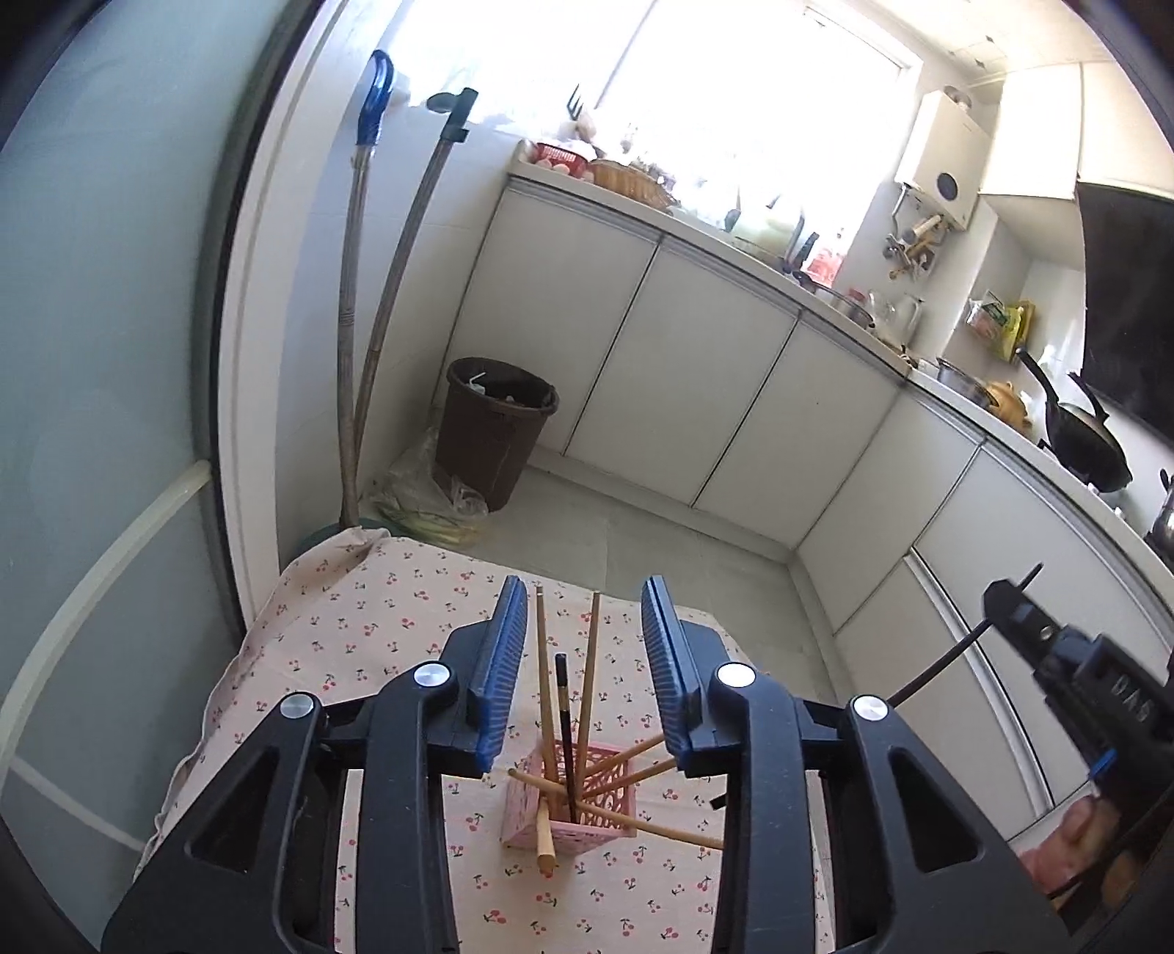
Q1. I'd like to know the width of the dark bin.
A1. About 21.9 cm across.

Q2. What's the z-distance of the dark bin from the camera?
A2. Looks like 94.0 cm.

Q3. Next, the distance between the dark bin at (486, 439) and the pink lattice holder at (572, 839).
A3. Straight line: 79.9 cm.

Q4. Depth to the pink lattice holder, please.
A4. Looks like 24.6 cm.

